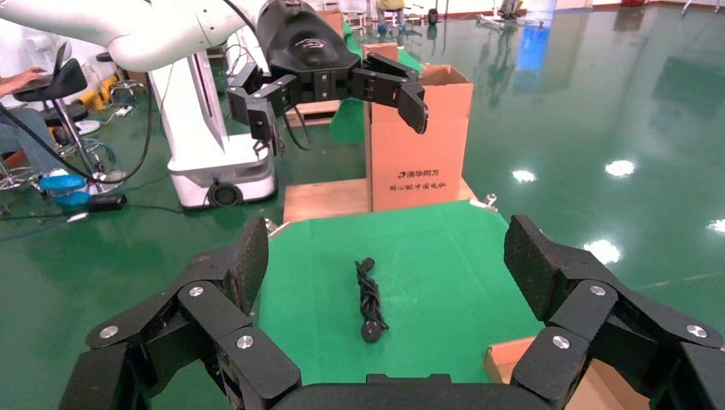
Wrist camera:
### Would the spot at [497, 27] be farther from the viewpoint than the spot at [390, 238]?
Yep

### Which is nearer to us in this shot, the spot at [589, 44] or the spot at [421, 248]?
The spot at [421, 248] is in front.

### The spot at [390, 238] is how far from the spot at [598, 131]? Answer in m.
Estimated: 2.40 m.

